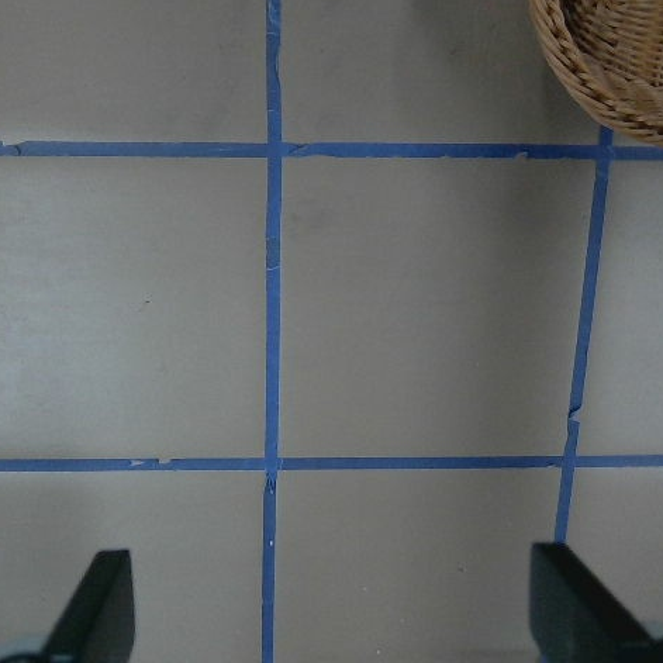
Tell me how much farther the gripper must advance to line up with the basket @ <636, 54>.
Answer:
about 12.1 inches
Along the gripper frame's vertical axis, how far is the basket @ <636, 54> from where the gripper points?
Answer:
up: 8.2 inches
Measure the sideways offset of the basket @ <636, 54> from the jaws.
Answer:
right: 9.0 inches
